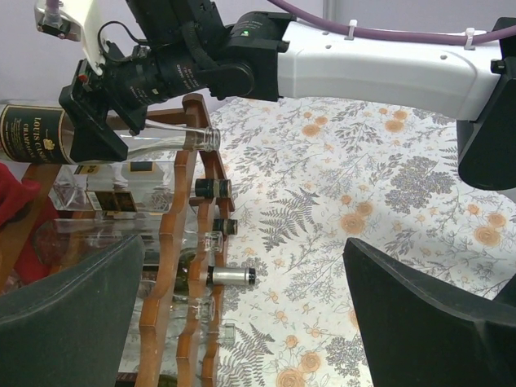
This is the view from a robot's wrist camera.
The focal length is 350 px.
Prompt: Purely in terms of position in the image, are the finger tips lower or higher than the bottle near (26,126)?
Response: In the image, the finger tips appear lower than the bottle near (26,126).

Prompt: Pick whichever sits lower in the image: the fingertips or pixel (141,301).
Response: Pixel (141,301) is lower in the image.

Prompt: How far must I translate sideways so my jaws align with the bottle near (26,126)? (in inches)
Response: From here, 10.8 in left.

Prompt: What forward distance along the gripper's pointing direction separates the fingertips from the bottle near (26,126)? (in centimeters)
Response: Around 26.1 cm forward.

